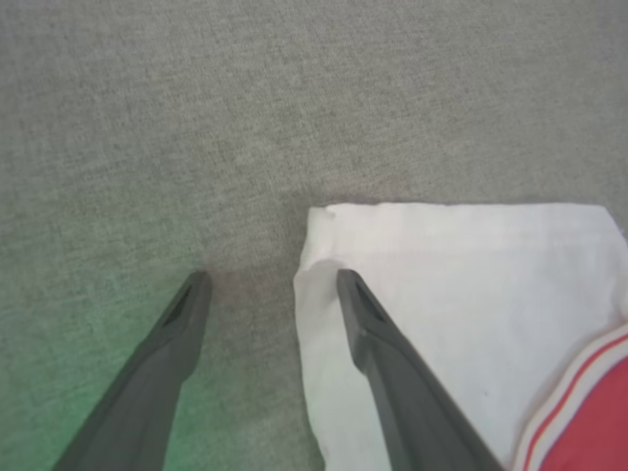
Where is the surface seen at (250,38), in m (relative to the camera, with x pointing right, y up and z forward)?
(-0.028, 0.087, 0.135)

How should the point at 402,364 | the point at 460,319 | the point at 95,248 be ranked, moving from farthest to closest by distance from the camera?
the point at 460,319 → the point at 95,248 → the point at 402,364

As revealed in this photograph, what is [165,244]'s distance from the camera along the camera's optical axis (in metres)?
0.114

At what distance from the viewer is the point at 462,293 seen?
145mm

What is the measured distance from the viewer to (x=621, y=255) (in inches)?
7.04

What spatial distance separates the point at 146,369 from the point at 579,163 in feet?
0.770

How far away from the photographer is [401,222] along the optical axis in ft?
0.451

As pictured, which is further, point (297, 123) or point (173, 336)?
point (297, 123)

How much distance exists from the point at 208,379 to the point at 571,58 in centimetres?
26.9

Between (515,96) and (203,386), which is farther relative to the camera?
(515,96)

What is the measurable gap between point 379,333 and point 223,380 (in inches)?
2.70

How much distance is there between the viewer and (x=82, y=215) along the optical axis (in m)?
0.106

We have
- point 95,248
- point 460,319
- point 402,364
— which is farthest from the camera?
point 460,319

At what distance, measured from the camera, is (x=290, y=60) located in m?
0.139

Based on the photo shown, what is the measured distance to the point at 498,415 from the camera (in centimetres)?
14.9

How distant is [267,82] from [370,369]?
0.118 m

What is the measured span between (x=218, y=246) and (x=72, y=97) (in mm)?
80

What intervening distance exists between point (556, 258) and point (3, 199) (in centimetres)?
23.7

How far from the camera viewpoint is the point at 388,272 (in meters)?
0.133

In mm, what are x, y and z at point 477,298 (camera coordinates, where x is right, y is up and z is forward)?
(71, -28, 148)

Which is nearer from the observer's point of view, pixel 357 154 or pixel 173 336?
pixel 173 336

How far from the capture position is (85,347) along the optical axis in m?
0.102

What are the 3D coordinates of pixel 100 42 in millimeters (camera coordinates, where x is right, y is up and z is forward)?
(-85, 78, 114)
